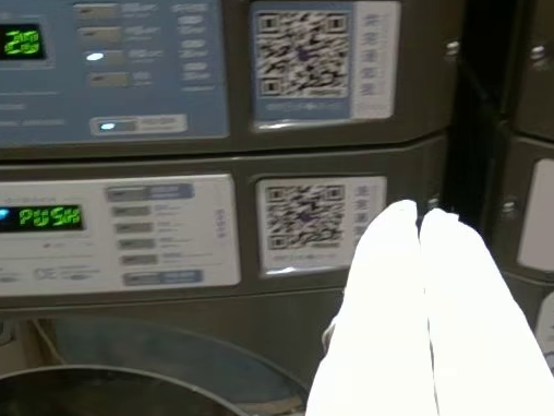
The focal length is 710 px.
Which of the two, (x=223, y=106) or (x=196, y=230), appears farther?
(x=196, y=230)

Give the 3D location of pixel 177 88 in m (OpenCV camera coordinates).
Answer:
(-0.066, -0.080, 0.510)

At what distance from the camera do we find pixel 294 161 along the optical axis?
550 mm

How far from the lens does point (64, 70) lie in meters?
0.499

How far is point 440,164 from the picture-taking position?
0.582 metres

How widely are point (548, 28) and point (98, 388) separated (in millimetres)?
503

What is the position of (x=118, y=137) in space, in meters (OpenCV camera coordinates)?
(-0.109, -0.048, 0.526)

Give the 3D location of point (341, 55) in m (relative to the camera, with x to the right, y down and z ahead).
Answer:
(0.047, -0.105, 0.510)

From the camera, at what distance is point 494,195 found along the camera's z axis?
61.0 cm

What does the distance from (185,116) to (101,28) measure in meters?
0.077

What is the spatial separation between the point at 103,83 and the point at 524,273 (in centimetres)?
37.6

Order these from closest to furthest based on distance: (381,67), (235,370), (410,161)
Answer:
(381,67), (410,161), (235,370)

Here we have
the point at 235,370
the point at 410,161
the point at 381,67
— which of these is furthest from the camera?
the point at 235,370

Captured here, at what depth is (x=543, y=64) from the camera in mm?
528

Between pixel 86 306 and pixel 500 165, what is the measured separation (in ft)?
1.186

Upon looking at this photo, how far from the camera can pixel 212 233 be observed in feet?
1.887

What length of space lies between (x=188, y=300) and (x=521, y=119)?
0.309 m

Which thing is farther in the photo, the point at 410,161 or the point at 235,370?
the point at 235,370

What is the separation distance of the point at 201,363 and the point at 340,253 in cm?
17.2

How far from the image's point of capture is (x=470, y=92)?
61.8cm

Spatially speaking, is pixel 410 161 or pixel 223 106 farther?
pixel 410 161

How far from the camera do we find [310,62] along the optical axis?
1.679 feet

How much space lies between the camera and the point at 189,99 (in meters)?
0.514
